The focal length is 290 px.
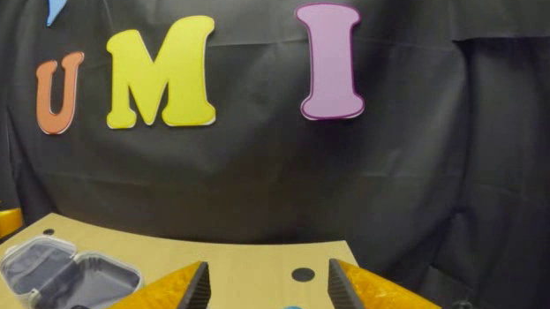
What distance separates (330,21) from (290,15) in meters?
0.10

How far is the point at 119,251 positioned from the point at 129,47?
26.52 inches

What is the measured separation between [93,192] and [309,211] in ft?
2.29

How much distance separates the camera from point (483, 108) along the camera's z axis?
68.4cm

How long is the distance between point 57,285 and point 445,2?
1324mm

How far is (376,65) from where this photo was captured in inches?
27.34

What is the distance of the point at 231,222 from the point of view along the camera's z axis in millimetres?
799

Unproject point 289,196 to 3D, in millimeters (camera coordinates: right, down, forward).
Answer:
(39, 127, 774)

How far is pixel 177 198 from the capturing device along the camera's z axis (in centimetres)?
79.0

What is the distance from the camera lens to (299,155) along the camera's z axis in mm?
745

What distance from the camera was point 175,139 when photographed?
752 millimetres

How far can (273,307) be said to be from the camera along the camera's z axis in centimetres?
53.9

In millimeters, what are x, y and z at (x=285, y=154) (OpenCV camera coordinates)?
(28, 0, 744)

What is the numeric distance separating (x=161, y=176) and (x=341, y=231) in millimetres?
544

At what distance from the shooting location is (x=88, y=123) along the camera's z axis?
0.77m

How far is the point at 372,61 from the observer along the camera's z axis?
0.69m

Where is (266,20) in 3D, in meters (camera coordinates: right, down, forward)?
(-0.020, -0.391, 0.673)

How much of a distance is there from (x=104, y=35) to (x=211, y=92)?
17.01 inches
